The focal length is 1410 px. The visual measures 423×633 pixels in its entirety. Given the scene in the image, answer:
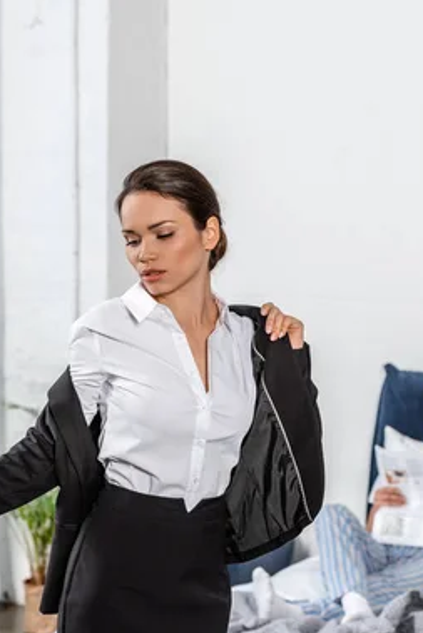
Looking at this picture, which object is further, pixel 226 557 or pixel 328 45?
pixel 328 45

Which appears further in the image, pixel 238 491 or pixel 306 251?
pixel 306 251

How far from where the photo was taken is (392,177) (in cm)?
444

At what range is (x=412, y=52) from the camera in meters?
4.39

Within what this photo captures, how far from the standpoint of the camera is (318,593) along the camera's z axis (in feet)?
12.1

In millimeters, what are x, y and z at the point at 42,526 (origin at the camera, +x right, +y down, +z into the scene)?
(-522, 652, 4381)

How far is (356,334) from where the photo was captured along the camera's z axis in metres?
4.50

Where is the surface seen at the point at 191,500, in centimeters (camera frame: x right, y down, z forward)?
(-3, 29, 222)

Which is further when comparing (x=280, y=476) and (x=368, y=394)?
(x=368, y=394)

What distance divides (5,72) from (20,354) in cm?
92

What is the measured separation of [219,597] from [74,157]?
8.13 ft

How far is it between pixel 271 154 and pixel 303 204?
199mm

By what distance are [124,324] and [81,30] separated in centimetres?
247

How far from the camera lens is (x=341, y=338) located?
4514 mm

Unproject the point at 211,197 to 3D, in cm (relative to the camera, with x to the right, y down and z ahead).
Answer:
(0, -19, 228)

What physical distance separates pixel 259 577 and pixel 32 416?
4.32 feet

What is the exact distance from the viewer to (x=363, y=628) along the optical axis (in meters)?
3.09

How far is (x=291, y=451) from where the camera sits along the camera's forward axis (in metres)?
2.32

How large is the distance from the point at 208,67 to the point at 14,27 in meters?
0.65

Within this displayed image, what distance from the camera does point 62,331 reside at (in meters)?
4.56

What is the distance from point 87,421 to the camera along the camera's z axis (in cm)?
221
